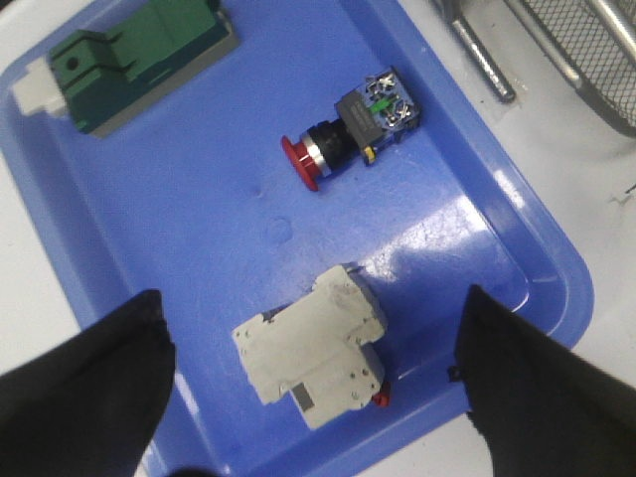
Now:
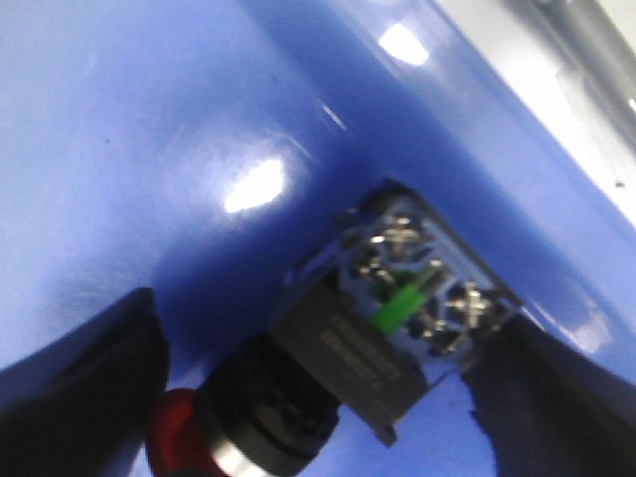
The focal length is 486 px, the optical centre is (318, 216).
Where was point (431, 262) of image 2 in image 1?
[393, 91]
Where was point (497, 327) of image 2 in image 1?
[409, 123]
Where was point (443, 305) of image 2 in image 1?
[394, 108]
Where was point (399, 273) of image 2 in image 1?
[381, 94]
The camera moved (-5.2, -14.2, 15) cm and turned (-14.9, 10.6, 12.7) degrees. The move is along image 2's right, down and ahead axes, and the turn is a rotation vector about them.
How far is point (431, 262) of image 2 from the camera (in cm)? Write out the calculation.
Same point in image 1: (393, 91)
Lens distortion: small
With the camera's turn undone = (393, 91) rotated by (14.9, -10.6, -12.7) degrees = (259, -60)
Parallax in y = -60 - 262 = -322 px
Pixels from centre = -60 - 216 = -276 px
Depth = (focal length × move down - pixels from centre × move ahead) / parallax = (486 × (-14.2) - (-276) × 15) / (-322) = (-6901.2 - (-4140)) / (-322) = -2761.2 / (-322) = 8.6 cm
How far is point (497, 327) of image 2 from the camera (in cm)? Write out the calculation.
Same point in image 1: (409, 123)
Lens distortion: small
With the camera's turn undone = (409, 123) rotated by (14.9, -10.6, -12.7) degrees = (283, -25)
Parallax in y = -25 - 327 = -352 px
Pixels from centre = -25 - 216 = -241 px
Depth = (focal length × move down - pixels from centre × move ahead) / parallax = (486 × (-14.2) - (-241) × 15) / (-352) = (-6901.2 - (-3615)) / (-352) = -3286.2 / (-352) = 9.3 cm
